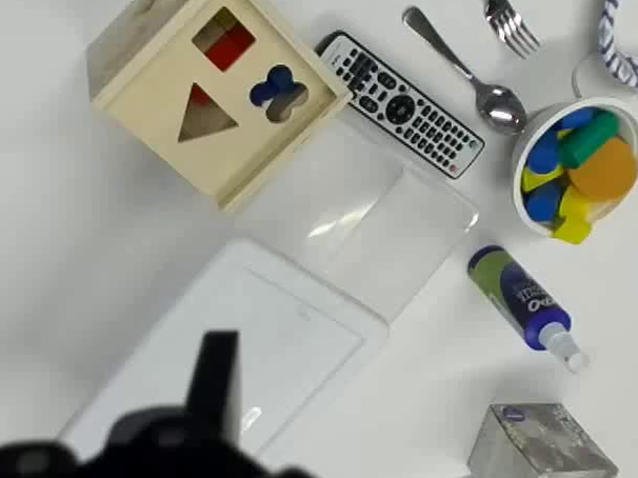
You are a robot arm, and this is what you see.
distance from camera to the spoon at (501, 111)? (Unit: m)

0.772 meters

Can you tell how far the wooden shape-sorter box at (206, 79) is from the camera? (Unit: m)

0.567 meters

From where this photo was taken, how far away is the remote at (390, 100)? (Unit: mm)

725 millimeters

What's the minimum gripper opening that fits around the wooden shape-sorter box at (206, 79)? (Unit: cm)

17.7 centimeters

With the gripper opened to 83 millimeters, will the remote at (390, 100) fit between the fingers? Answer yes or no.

yes

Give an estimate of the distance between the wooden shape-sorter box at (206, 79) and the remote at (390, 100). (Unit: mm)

221 millimeters

